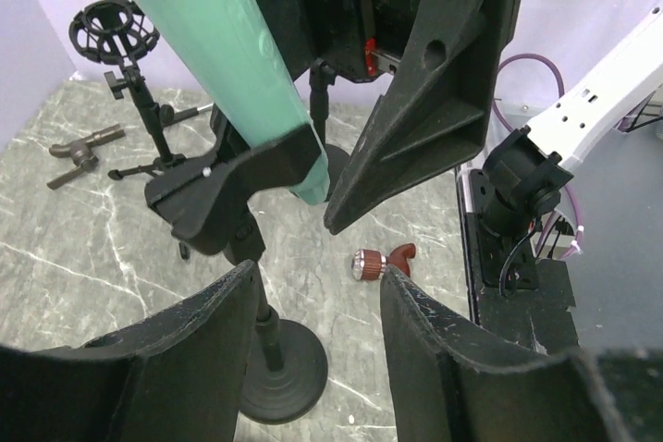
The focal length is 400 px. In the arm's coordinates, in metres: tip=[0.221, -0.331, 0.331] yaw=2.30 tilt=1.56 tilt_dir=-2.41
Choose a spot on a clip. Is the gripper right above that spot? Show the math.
Clip: at (222, 186)
Where the gripper would land: (327, 439)
Gap right in the image ~ -0.042 m
Gap up in the image ~ 0.037 m
Image right, in the arm's axes = (cos(yaw), sin(yaw)) = (cos(2.30), sin(2.30)) = (-0.666, 0.746)
Image up, in the arm's axes = (-sin(yaw), cos(yaw)) = (-0.746, -0.666)
Move = gap right * image right + gap up * image up = -0.042 * (-0.666, 0.746) + 0.037 * (-0.746, -0.666) = (0.000, -0.056) m
New position = tip + move = (0.221, -0.331) + (0.000, -0.056) = (0.221, -0.387) m
Length of the move = sqrt(0.000**2 + (-0.056)**2) = 0.056 m
Lined up (within 0.02 m)? 0.056 >= 0.02, so no
